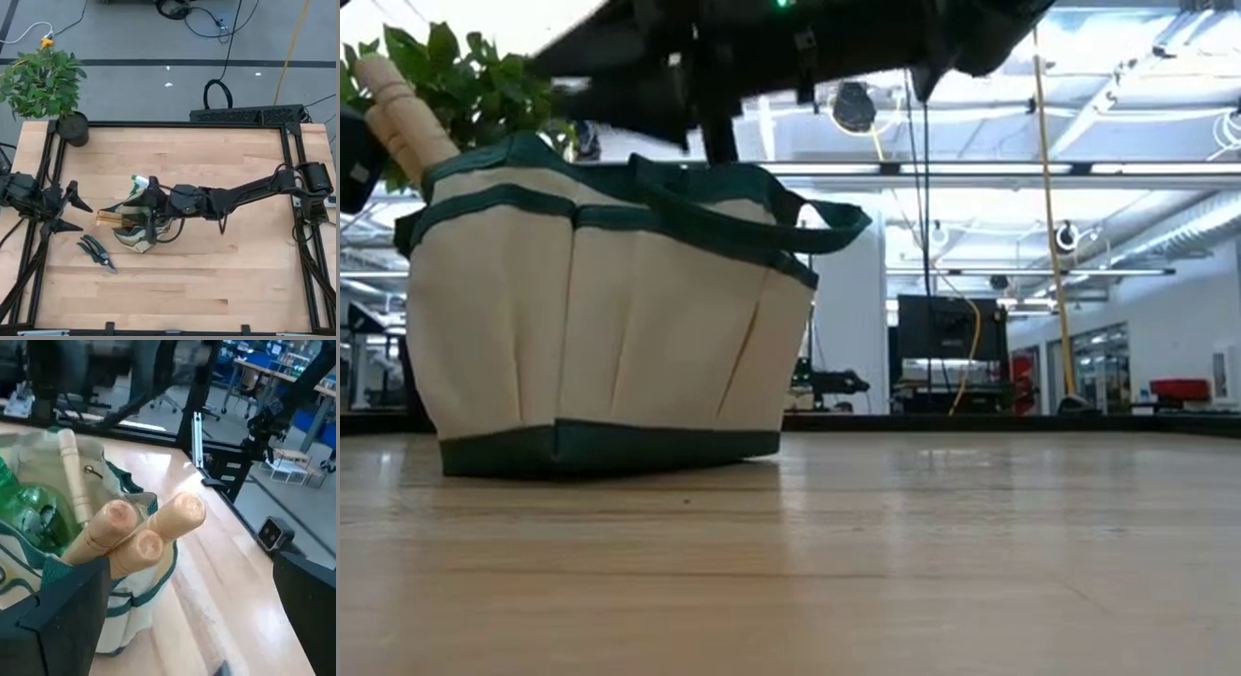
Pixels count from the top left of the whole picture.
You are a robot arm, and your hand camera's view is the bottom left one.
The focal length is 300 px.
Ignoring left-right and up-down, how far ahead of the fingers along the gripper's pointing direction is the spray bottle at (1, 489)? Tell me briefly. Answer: Around 0.115 metres to go.
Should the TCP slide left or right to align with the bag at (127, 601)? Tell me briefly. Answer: The bag at (127, 601)? left.
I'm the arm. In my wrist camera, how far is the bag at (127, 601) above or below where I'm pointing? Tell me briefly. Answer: Approximately 0.071 metres down.
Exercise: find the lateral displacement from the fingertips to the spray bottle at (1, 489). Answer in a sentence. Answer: It's 0.128 metres to the left.
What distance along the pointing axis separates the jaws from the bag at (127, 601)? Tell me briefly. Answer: Roughly 0.073 metres.
